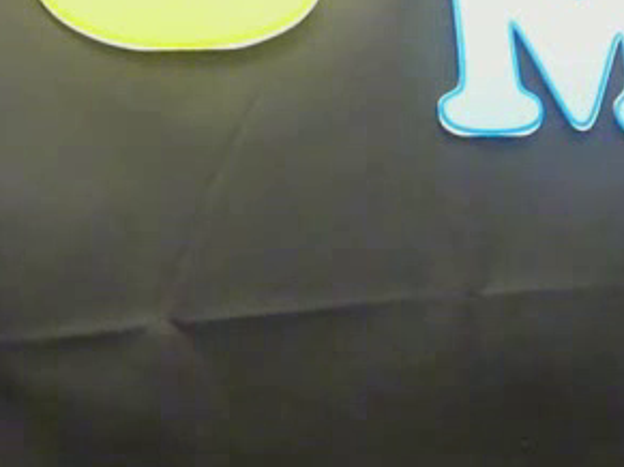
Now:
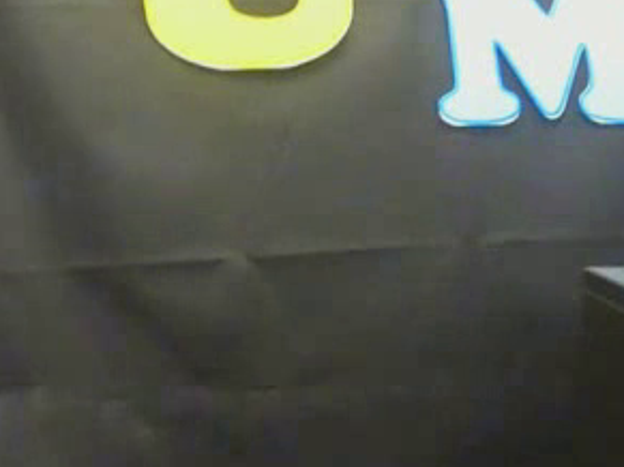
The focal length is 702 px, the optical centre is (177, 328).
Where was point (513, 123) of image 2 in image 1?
[533, 134]
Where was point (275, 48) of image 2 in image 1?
[216, 21]
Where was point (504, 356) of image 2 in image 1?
[506, 439]
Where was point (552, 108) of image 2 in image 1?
[581, 115]
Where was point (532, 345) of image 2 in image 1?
[540, 424]
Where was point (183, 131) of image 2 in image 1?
[78, 142]
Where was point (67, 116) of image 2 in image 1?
out of view
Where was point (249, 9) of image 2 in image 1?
out of view
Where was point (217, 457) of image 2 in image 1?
out of view
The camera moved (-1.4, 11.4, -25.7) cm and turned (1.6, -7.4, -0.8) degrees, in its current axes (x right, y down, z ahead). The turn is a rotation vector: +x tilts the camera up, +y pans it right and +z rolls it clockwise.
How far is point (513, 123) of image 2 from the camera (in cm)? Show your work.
Match in image 1: (533, 134)
Lens distortion: too large to triangulate
Depth by eye ≈ 82.8 cm
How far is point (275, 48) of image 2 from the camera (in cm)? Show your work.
Match in image 1: (216, 21)
Lens distortion: too large to triangulate
Depth by eye ≈ 82.9 cm
